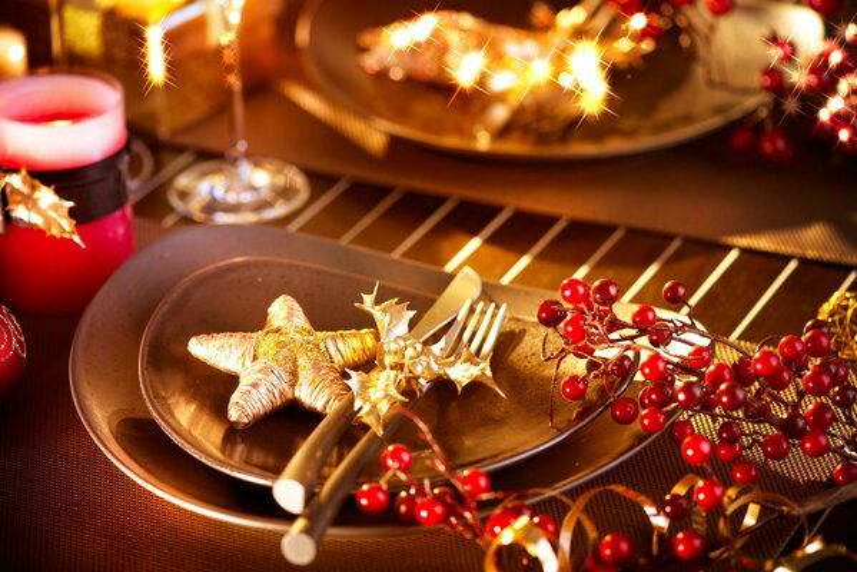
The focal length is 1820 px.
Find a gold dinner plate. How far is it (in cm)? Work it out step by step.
Position in the image: (219, 488)
Edges: (73, 346), (648, 436)
Size in the image = √((648 − 73)² + (436 − 346)²) = 582 px
Actual size ≈ 27.3 cm
Distance from the camera = focal length × actual size ÷ size in the image = 1820 × 27.3 ÷ 582 = 85.4 cm
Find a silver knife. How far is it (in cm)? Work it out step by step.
Position in the image: (345, 409)
Edges: (276, 501), (474, 272)
Size in the image = √((474 − 276)² + (501 − 272)²) = 303 px
Actual size ≈ 13.0 cm
Distance from the camera = focal length × actual size ÷ size in the image = 1820 × 13.0 ÷ 303 = 78.1 cm
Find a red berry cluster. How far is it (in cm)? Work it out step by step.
Position in the image: (710, 383)
Edges: (538, 318), (856, 435)
Size in the image = √((856 − 538)² + (435 − 318)²) = 339 px
Actual size ≈ 15.3 cm
Distance from the camera = focal length × actual size ÷ size in the image = 1820 × 15.3 ÷ 339 = 82.1 cm
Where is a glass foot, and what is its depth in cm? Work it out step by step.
Position in the image: (239, 190)
Edges: (168, 195), (308, 186)
Size in the image = √((308 − 168)² + (195 − 186)²) = 140 px
Actual size ≈ 8.8 cm
Distance from the camera = focal length × actual size ÷ size in the image = 1820 × 8.8 ÷ 140 = 114.4 cm
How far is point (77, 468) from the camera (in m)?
0.849
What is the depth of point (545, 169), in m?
1.146
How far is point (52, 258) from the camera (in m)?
0.940
